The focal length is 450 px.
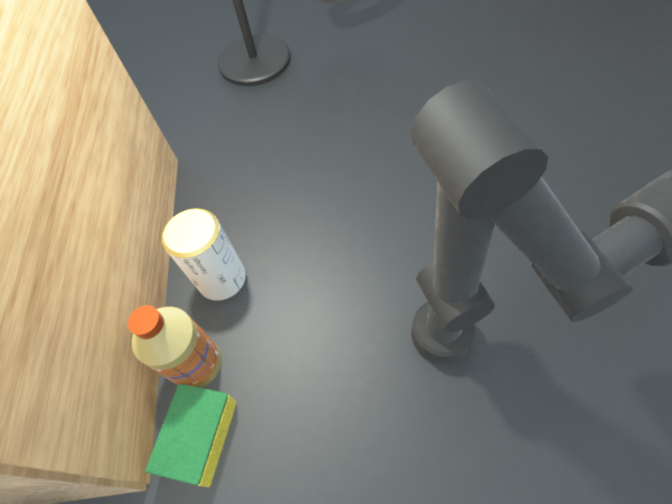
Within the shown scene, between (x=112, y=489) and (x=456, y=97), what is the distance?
471 millimetres

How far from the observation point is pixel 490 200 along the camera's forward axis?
0.25 metres

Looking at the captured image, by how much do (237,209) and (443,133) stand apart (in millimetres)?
471

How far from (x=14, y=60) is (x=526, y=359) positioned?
1.906 feet

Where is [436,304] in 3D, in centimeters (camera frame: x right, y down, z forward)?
(9.4, 4.9, 42.1)

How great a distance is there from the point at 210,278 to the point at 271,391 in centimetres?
15.3

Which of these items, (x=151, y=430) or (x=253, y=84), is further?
(x=253, y=84)

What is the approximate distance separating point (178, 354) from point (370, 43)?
0.67m

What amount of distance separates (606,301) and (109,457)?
1.515 ft

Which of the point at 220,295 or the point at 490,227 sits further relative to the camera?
the point at 220,295

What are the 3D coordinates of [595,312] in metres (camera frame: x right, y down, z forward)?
(0.224, 0.053, 0.387)

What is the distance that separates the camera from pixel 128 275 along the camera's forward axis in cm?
50.9

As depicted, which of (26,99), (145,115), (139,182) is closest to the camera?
(26,99)

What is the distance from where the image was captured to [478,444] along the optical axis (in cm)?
47.7

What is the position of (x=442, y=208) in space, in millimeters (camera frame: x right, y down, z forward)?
(70, -28, 293)

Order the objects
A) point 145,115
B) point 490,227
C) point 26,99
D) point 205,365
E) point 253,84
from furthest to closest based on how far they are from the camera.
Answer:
point 253,84, point 145,115, point 205,365, point 26,99, point 490,227

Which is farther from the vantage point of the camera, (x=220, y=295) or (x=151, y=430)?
(x=220, y=295)

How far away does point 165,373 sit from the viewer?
475 mm

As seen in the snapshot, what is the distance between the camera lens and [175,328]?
1.481 ft

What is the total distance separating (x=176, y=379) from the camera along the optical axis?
49.4cm

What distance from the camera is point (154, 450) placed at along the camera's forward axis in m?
0.47

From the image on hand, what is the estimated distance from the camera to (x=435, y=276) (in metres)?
0.39

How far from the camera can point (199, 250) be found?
1.609 feet
